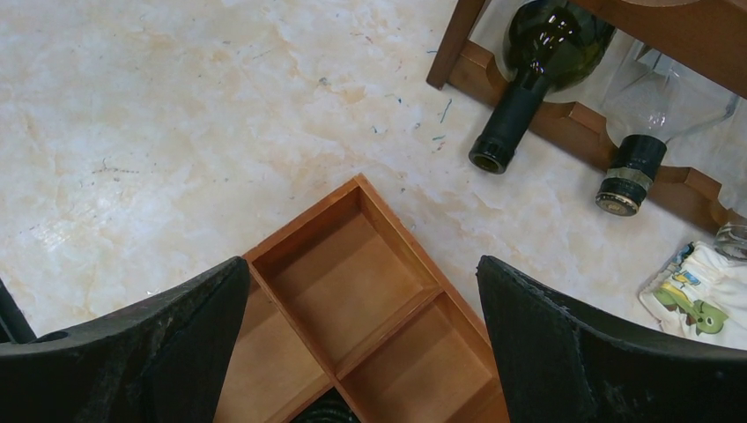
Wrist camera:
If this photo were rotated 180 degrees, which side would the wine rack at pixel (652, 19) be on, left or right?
Left
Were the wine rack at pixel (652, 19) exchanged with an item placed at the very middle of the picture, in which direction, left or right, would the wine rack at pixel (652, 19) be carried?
Left
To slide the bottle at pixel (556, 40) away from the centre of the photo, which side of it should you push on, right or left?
Left
